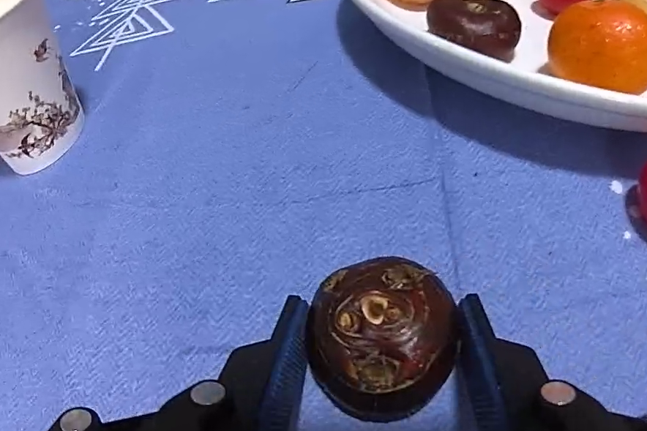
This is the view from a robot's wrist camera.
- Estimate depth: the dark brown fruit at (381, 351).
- It's roughly 10 cm from the lens.
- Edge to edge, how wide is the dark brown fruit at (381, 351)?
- That'd be about 4 cm.
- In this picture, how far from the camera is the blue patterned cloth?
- Depth: 18 cm.
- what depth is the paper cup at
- About 16 cm from the camera.
